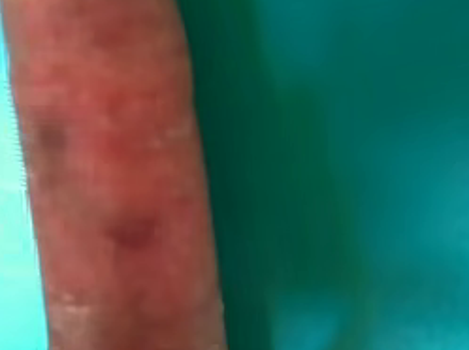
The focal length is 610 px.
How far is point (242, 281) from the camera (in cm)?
7.6
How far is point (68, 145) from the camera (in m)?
0.06
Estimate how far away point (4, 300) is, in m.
0.08
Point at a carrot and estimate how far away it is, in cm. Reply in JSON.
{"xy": [93, 27], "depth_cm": 5.7}
